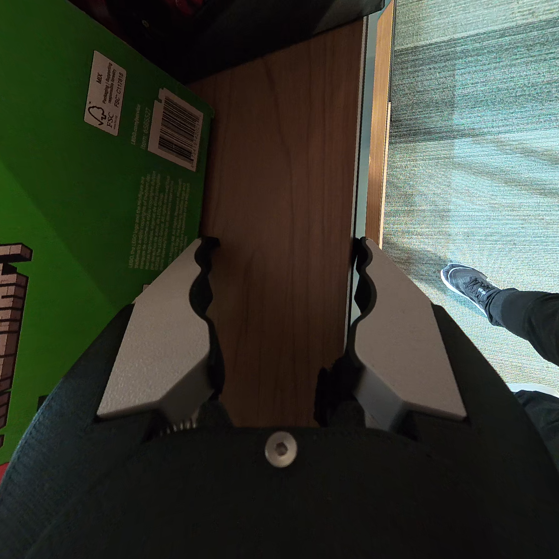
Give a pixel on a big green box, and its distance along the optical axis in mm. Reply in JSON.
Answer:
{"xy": [55, 174], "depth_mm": 91}

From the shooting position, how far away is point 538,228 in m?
1.003

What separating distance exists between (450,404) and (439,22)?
1.738 m

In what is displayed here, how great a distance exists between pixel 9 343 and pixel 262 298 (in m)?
0.094

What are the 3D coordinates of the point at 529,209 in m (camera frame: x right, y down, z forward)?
(0.993, -0.284, 1.012)

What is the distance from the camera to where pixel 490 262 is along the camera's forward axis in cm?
106.1

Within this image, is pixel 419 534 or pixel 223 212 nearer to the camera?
pixel 419 534

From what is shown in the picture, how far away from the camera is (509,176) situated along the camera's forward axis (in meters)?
1.033

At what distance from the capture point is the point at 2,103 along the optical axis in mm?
78

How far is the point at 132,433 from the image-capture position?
5.7 centimetres

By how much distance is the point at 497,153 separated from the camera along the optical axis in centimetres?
104.5

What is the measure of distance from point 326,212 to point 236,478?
0.351ft

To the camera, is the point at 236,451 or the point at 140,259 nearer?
the point at 236,451

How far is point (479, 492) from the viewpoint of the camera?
0.048 m

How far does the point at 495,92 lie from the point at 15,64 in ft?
5.111

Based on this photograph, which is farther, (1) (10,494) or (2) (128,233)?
(2) (128,233)

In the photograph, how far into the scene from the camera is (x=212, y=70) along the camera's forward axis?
0.147m

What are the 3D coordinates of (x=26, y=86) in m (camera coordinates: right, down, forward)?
(-0.080, -0.062, 0.081)
